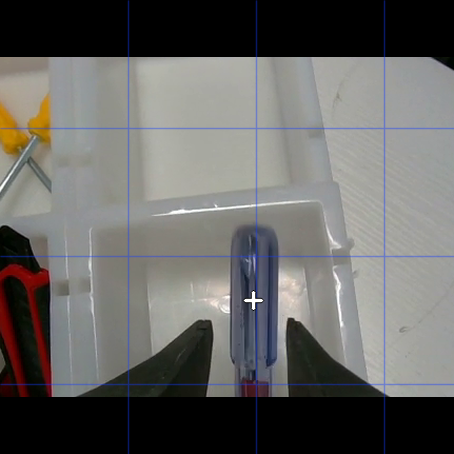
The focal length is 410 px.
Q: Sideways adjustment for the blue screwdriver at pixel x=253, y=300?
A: right 0.2 centimetres
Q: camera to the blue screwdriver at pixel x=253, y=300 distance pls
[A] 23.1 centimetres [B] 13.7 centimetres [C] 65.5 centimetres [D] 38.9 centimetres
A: B
